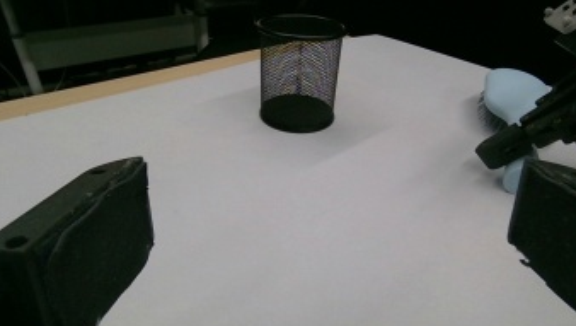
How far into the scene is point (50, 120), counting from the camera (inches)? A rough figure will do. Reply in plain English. The scene depth at point (50, 120) is 15 inches.
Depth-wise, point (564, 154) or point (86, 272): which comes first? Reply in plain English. In the comparison between point (564, 154) and point (86, 272), the closer to the camera is point (86, 272).
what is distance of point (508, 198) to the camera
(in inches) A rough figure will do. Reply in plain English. The camera is separated from point (508, 198) by 12 inches.
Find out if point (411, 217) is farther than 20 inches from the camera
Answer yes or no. No.
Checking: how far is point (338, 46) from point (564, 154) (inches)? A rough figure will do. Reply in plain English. The segment joining point (338, 46) and point (564, 154) has a length of 10 inches.
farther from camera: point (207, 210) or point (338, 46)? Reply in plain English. Of the two, point (207, 210) and point (338, 46), the farther is point (338, 46).
